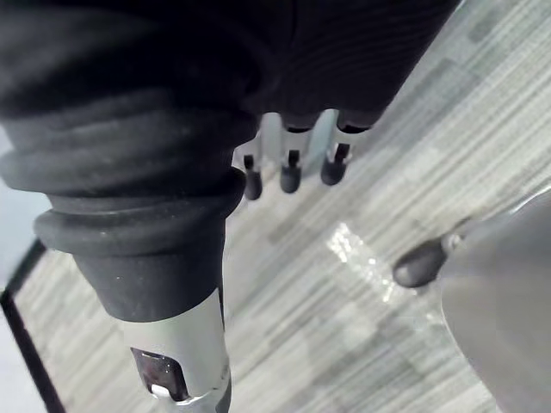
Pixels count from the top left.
Pick the nearer of the spot at pixel (126, 183) and the spot at pixel (459, 200).
Options: the spot at pixel (459, 200) | the spot at pixel (126, 183)

the spot at pixel (126, 183)

What distance separates the spot at pixel (525, 164) from the camera?
Options: 439 mm | 903 mm

439 mm

Is the spot at pixel (503, 143) in excess of 700 mm from the lens?
Options: Yes | No

No

What is the true 3D distance from the spot at pixel (525, 164) to the spot at pixel (477, 386)?
Options: 399 mm | 609 mm

399 mm

The spot at pixel (58, 271) and the spot at pixel (530, 187): which is further from the camera?
Options: the spot at pixel (58, 271) | the spot at pixel (530, 187)

the spot at pixel (58, 271)

